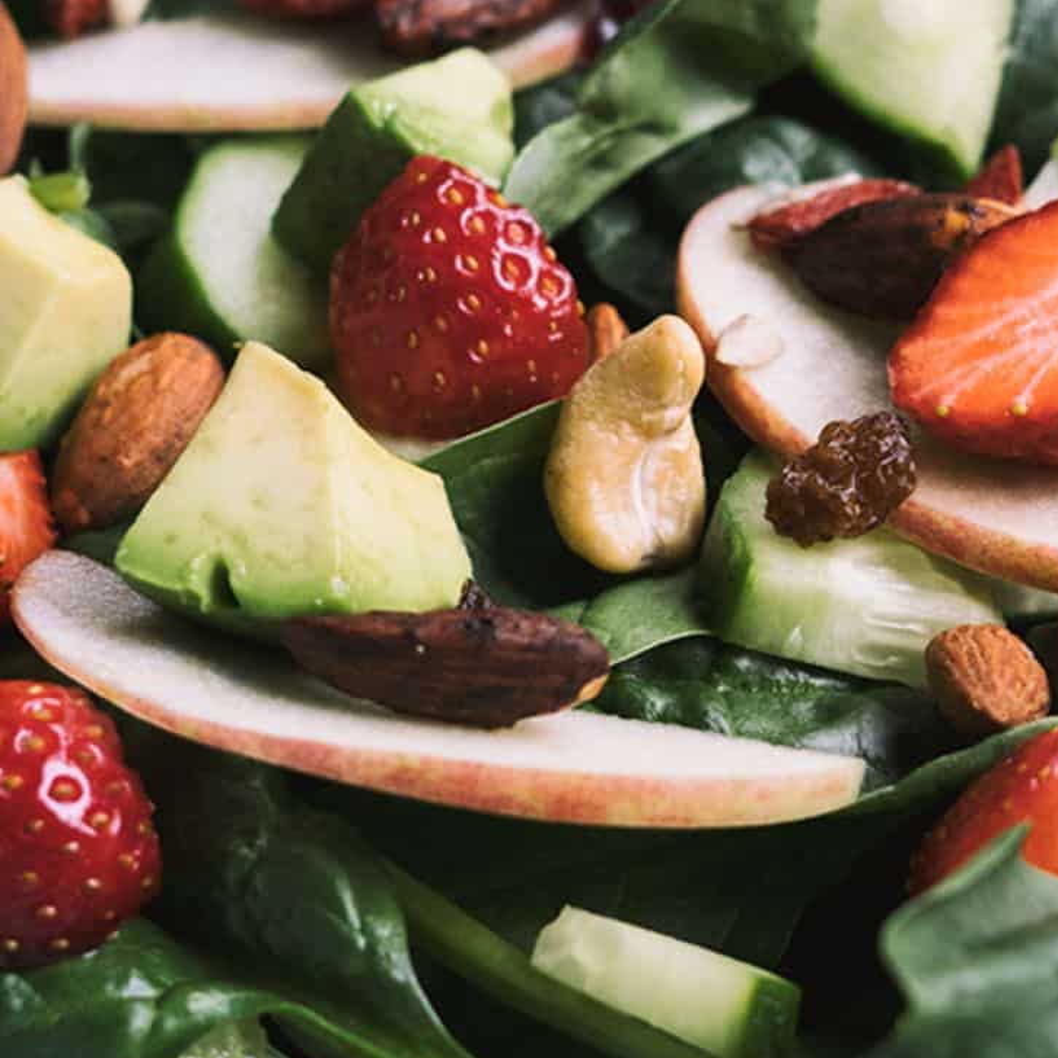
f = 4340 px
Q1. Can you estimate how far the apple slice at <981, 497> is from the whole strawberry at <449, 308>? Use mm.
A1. about 55 millimetres

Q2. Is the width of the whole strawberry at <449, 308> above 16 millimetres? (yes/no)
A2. yes

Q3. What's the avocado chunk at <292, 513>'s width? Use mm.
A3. about 29 millimetres

